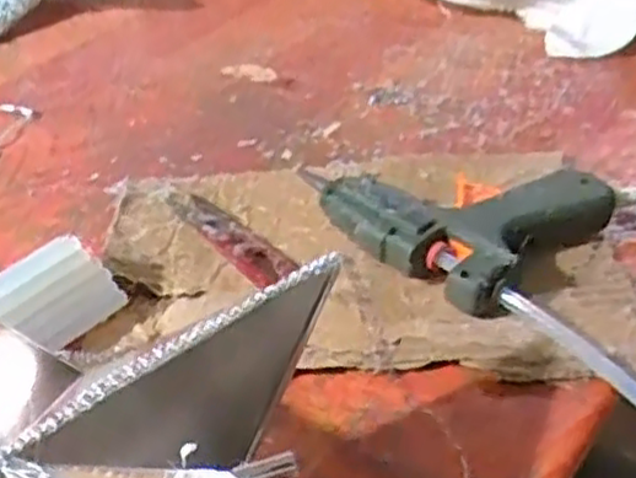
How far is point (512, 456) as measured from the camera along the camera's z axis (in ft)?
1.088

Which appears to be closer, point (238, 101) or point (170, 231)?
point (170, 231)

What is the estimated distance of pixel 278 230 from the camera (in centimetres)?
45.3

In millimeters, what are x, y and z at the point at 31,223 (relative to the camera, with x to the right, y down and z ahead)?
(-172, -10, 483)

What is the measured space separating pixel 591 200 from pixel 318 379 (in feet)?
0.572

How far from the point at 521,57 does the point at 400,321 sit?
320 millimetres

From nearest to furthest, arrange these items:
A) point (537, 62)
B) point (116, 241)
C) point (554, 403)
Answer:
point (554, 403), point (116, 241), point (537, 62)

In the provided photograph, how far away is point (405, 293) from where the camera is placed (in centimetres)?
40.5

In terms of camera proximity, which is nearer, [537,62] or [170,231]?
[170,231]

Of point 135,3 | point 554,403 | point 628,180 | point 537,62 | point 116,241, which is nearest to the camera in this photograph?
point 554,403

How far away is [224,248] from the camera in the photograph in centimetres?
43.1

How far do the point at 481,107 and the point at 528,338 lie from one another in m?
0.238

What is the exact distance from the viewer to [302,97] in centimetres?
62.1

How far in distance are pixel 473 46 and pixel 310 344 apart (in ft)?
1.169

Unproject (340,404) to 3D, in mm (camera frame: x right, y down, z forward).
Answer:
(10, 72, 358)

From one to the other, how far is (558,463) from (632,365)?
67 millimetres

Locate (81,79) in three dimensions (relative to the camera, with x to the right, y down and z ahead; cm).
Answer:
(-19.0, -12.8, 65.7)

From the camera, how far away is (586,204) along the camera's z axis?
438 mm

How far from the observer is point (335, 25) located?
0.695 m

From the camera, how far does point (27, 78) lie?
65.2 cm

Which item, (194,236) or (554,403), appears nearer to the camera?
(554,403)

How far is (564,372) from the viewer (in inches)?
14.46

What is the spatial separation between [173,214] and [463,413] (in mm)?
202
